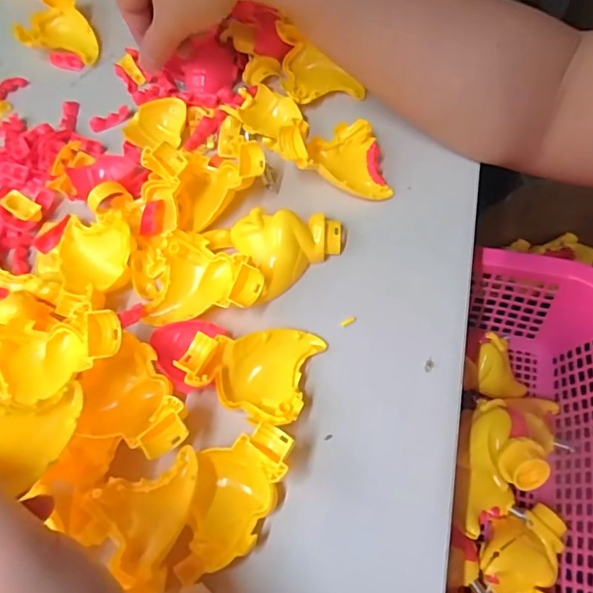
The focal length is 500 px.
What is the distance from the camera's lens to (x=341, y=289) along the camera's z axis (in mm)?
303

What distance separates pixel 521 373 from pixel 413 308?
0.20 meters

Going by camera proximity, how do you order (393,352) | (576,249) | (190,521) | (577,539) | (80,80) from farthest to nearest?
(576,249) → (80,80) → (577,539) → (393,352) → (190,521)

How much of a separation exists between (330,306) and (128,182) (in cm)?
16.0

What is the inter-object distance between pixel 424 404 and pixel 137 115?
10.75 inches

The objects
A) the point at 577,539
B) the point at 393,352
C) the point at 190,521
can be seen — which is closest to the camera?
the point at 190,521

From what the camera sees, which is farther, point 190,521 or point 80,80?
point 80,80

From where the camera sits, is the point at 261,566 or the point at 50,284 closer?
the point at 261,566

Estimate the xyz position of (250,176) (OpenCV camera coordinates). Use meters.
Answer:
(-0.028, -0.074, 0.307)

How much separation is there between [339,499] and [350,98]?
265mm

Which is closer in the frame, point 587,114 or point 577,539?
point 587,114

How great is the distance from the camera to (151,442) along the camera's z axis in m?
0.25

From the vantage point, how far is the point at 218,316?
298 mm

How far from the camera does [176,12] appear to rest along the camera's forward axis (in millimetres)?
297

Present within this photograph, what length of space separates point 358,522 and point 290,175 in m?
0.21

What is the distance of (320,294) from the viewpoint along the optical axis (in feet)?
0.99

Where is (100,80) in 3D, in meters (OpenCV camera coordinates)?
(-0.151, -0.168, 0.393)

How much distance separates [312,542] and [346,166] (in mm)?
224

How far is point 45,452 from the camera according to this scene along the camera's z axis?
21.0cm

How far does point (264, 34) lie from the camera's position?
36.2 centimetres

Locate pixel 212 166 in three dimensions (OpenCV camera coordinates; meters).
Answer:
(-0.057, -0.089, 0.345)

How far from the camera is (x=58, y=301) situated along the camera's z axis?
303 mm

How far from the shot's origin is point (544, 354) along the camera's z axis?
428 mm
